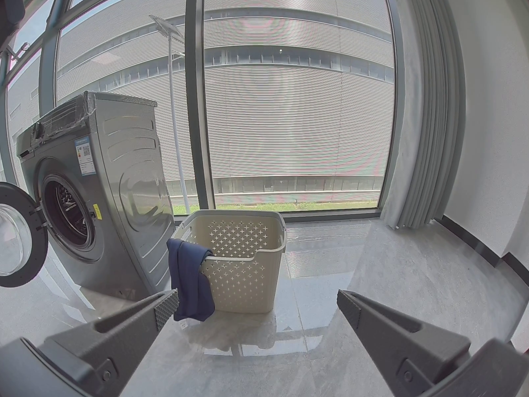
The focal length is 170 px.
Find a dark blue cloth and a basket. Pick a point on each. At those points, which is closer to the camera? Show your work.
Dark blue cloth: pixel (185, 256), depth ≈ 46.7 cm
Basket: pixel (247, 242), depth ≈ 75.1 cm
Compare the depths: 46.7 < 75.1
Closer: dark blue cloth
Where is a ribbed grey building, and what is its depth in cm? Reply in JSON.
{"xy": [300, 60], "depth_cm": 88.3}
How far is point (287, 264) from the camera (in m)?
0.88
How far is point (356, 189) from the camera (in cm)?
128.4
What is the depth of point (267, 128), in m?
1.07
